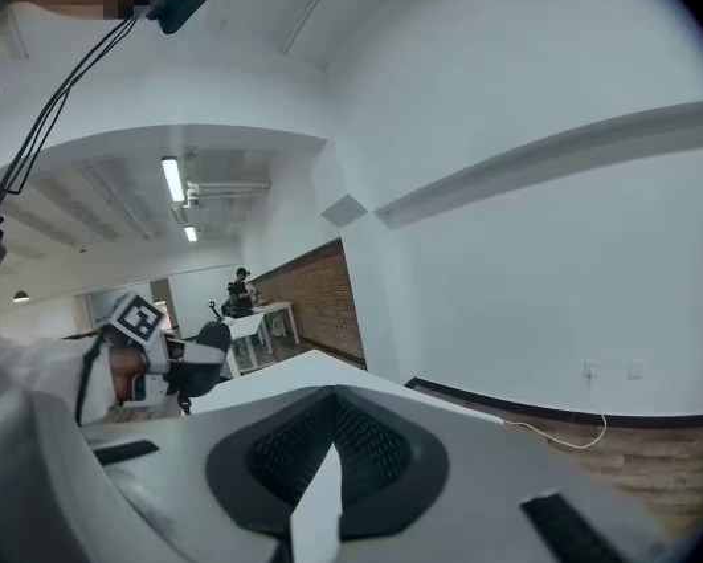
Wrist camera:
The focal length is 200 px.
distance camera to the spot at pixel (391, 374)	1.56m
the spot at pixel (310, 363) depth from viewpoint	0.76m
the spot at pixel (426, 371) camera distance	1.51m
